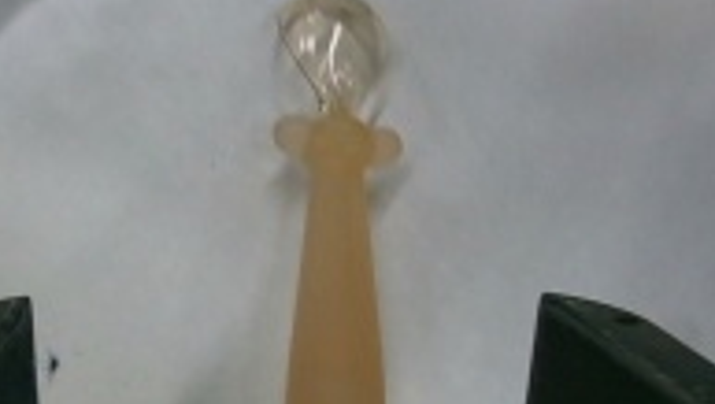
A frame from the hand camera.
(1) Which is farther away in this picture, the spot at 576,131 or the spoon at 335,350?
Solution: Between the spot at 576,131 and the spoon at 335,350, the more distant from the lens is the spot at 576,131.
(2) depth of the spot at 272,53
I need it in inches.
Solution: The spot at 272,53 is at a depth of 8.0 inches.
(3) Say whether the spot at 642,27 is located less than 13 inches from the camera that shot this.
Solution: yes
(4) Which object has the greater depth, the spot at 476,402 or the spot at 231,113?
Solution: Between the spot at 476,402 and the spot at 231,113, the one lying at greater depth is the spot at 231,113.
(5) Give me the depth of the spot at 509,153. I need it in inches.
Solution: The estimated depth of the spot at 509,153 from the camera is 8.0 inches.
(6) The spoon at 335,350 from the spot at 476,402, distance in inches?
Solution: The distance from the spoon at 335,350 to the spot at 476,402 is 1.4 inches.
